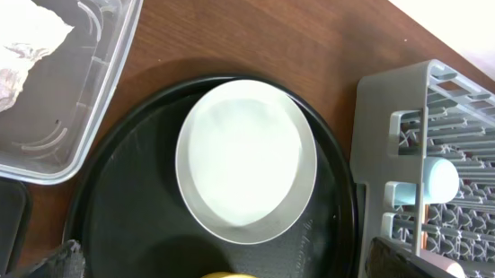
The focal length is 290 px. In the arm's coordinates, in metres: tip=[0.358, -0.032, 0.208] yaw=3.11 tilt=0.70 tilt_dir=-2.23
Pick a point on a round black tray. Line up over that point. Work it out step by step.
Round black tray: at (150, 249)
Going straight down, the gripper lands at: (129, 203)
Offset right in the image ≈ 0.023 m
Offset up in the image ≈ -0.048 m
Image right, in the arm's axes = (cos(yaw), sin(yaw)) = (cos(3.11), sin(3.11)) = (-1.000, 0.032)
Image up, in the arm's axes = (-sin(yaw), cos(yaw)) = (-0.032, -1.000)
Move = offset right × image right + offset up × image up = 0.023 × (-1.000, 0.032) + (-0.048) × (-0.032, -1.000) = (-0.021, 0.049) m
Goal = tip + move = (0.358, -0.032) + (-0.021, 0.049) = (0.337, 0.017) m
Length of the move = √((-0.021)² + 0.049²) = 0.053 m
Lined up before the move (within 0.02 m)? 0.053 ≥ 0.02, so no
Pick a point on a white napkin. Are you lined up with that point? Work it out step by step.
White napkin: at (3, 31)
Going straight down, the gripper lands at: (129, 203)
Offset right in the image ≈ -0.105 m
Offset up in the image ≈ 0.137 m
Image right, in the arm's axes = (cos(yaw), sin(yaw)) = (cos(3.11), sin(3.11)) = (-1.000, 0.032)
Image up, in the arm's axes = (-sin(yaw), cos(yaw)) = (-0.032, -1.000)
Move = offset right × image right + offset up × image up = -0.105 × (-1.000, 0.032) + 0.137 × (-0.032, -1.000) = (0.101, -0.140) m
Goal = tip + move = (0.358, -0.032) + (0.101, -0.140) = (0.459, -0.172) m
Length of the move = √(0.101² + (-0.140)²) = 0.173 m
Lined up (within 0.02 m)? 0.173 ≥ 0.02, so no
